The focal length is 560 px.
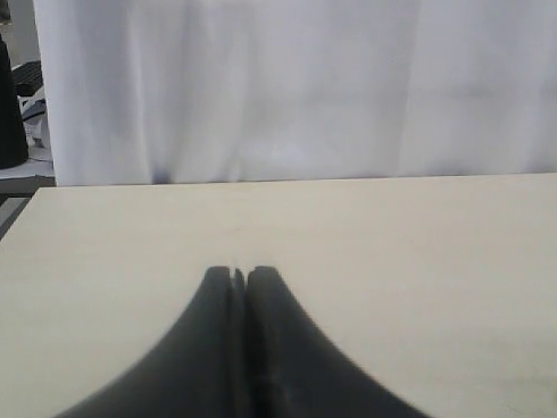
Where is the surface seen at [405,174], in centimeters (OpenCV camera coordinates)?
(15.7, -4.3, 70.2)

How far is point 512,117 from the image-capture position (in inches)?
26.63

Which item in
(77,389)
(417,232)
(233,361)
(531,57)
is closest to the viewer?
(233,361)

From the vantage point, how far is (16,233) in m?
0.57

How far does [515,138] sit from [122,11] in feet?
1.57

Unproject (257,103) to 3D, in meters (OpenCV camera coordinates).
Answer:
(-0.024, -0.121, 0.639)

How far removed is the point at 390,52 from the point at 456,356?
0.34 meters

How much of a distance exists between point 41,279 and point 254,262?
193 millimetres

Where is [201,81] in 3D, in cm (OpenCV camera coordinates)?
(-8.6, -14.4, 61.9)

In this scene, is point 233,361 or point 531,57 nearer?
point 233,361

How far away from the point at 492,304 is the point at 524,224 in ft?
0.52

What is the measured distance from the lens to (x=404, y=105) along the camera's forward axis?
655 millimetres

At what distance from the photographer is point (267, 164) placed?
679mm

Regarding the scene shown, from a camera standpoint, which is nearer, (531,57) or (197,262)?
(197,262)

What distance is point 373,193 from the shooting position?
66.8 centimetres

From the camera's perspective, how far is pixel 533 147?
700 mm

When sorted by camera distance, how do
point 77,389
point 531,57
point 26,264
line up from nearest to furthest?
1. point 77,389
2. point 26,264
3. point 531,57

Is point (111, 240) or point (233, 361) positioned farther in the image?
point (111, 240)

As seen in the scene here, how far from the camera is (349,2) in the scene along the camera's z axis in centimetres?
59.1

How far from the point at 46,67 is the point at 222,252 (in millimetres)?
283

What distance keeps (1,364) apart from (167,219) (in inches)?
9.27

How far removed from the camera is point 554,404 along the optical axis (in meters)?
0.39

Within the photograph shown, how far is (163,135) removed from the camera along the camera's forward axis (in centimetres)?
64.8
